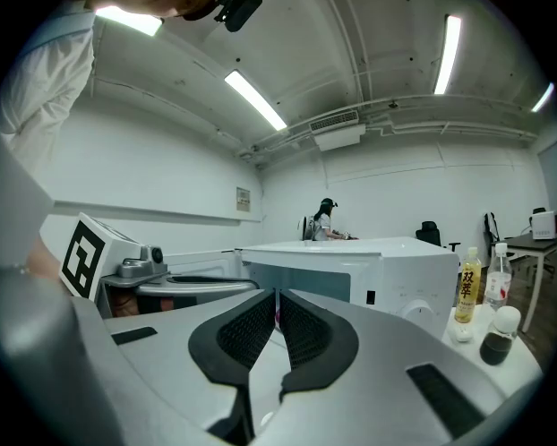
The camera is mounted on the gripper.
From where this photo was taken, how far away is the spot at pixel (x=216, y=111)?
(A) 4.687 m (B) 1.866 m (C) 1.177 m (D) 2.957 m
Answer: (B) 1.866 m
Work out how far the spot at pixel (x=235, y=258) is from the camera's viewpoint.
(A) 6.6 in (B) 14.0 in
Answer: (B) 14.0 in
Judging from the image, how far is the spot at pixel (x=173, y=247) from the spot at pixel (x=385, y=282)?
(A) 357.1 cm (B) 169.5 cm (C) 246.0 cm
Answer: (C) 246.0 cm
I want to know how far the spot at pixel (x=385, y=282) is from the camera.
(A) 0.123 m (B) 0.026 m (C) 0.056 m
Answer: (A) 0.123 m
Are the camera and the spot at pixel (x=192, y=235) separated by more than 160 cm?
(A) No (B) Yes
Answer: (B) Yes
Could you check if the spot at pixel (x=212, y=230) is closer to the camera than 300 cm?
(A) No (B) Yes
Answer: (B) Yes
